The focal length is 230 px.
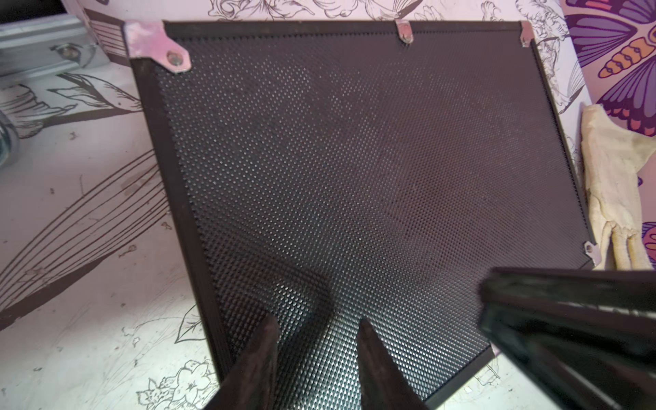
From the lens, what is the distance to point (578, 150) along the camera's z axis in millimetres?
324

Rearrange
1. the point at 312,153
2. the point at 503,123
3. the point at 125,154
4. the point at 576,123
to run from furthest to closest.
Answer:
the point at 576,123, the point at 503,123, the point at 125,154, the point at 312,153

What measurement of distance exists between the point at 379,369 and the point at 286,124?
0.10 metres

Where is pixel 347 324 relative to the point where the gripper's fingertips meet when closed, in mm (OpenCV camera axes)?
(14, 4, 13)

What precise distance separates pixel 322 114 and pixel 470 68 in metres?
0.12

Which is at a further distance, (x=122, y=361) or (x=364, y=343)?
(x=122, y=361)

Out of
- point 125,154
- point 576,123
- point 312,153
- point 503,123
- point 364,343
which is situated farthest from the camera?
point 576,123

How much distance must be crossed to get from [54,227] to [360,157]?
165 mm

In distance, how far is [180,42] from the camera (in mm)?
94

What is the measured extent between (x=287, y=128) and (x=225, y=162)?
0.105 feet

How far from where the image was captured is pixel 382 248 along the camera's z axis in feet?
0.39

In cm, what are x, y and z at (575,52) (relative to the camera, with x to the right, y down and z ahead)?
(39.7, -21.2, 35.2)

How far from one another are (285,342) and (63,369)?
4.70 inches

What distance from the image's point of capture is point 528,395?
235 millimetres

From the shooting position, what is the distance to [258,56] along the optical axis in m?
0.11

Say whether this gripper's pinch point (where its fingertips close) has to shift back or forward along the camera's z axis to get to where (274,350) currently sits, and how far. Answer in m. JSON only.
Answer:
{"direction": "back", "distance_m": 0.021}

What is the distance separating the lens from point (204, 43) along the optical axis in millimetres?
98

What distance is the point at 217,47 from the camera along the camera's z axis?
0.327ft

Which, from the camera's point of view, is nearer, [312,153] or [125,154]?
[312,153]

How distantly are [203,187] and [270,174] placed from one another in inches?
1.07

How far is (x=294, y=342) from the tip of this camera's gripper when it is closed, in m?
0.01

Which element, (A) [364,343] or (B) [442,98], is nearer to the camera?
(A) [364,343]

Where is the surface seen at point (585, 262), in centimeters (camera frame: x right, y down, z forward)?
(21.8, 4.7, 18.6)

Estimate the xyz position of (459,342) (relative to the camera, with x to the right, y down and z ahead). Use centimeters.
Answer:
(8.1, 7.5, 13.0)

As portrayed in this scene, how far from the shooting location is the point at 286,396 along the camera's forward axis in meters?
0.09

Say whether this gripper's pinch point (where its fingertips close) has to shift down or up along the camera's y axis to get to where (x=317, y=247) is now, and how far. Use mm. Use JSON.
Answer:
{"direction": "up", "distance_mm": 30}

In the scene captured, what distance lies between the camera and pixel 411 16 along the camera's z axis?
23.1 centimetres
